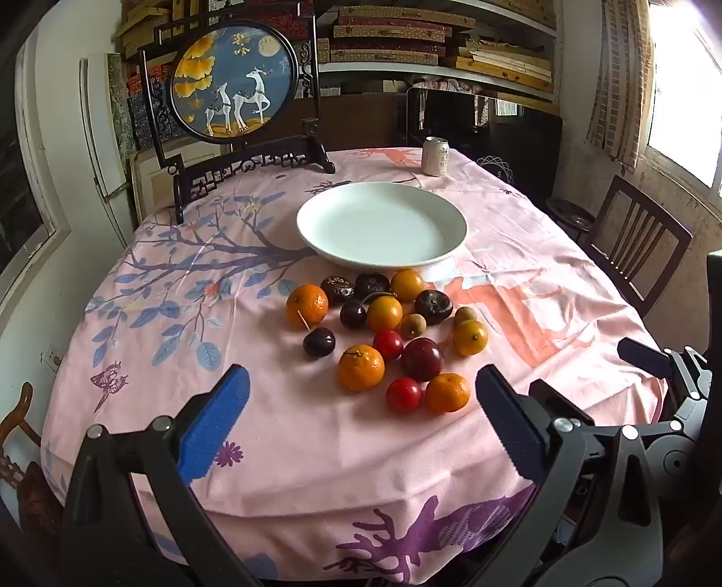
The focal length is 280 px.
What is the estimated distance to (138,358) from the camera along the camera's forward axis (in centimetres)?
24.6

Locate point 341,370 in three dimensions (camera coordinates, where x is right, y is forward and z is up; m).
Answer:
(-0.016, 0.228, -0.071)

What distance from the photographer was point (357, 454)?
0.190 meters

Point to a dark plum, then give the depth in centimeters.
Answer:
(422, 358), 23.0 centimeters

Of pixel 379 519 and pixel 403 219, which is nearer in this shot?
pixel 379 519

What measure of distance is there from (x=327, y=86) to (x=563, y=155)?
1423mm

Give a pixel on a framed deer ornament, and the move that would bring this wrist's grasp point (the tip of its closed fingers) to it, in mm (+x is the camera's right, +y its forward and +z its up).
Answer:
[235, 86], offset (-272, 308, 469)

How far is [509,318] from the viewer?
0.960ft

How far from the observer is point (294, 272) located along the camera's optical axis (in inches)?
14.00

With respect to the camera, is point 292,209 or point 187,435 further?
point 292,209

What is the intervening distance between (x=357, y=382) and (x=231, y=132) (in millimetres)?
582

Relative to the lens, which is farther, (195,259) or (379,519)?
(195,259)

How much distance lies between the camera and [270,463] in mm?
181

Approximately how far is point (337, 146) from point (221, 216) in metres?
0.921

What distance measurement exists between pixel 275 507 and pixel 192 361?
0.594ft

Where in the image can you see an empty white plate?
[381,224]

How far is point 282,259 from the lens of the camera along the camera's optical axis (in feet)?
1.232

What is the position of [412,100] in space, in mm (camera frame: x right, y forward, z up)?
(237, 1059, 856)

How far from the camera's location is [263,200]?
1.676 ft

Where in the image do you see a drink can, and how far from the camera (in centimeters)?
(436, 156), 57.9 centimeters

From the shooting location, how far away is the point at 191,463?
58 millimetres
